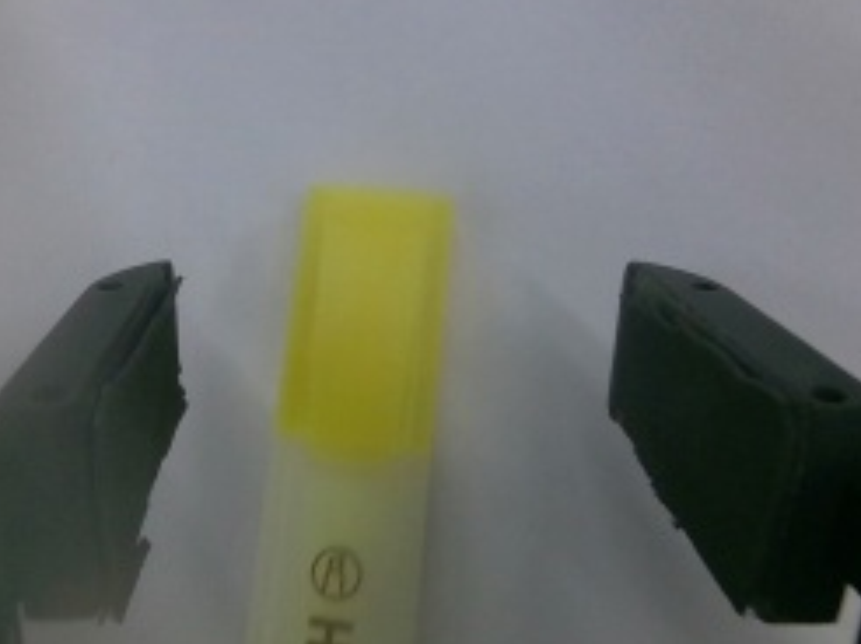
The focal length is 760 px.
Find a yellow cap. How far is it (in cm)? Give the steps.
Pixel: (376, 232)
Edge pixels: (353, 451), (377, 190)
Size in the image = √((377 − 353)² + (451 − 190)²) = 262 px
True size ≈ 4.1 cm
Distance from the camera = focal length × true size ÷ size in the image = 760 × 4.1 ÷ 262 = 11.9 cm
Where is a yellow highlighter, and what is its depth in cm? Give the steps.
Pixel: (330, 635)
Edge pixels: (276, 434), (433, 447)
Size in the image = √((433 − 276)² + (447 − 434)²) = 158 px
True size ≈ 2.5 cm
Distance from the camera = focal length × true size ÷ size in the image = 760 × 2.5 ÷ 158 = 12.0 cm
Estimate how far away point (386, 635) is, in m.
0.12
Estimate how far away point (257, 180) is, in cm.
13.2
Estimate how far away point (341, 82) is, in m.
0.13
